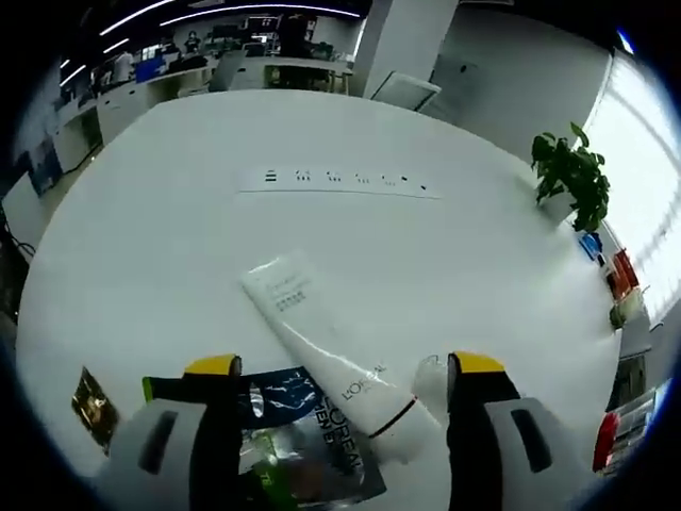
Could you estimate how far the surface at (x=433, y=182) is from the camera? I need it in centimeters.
36.4 cm
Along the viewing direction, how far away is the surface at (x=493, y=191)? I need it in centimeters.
44.2 cm
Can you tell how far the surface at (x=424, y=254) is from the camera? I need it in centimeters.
24.5 cm
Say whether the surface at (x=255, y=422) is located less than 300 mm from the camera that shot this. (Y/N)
Y
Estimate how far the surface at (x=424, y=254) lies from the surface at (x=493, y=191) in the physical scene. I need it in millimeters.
366 mm
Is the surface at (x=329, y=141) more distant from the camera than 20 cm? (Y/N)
Y
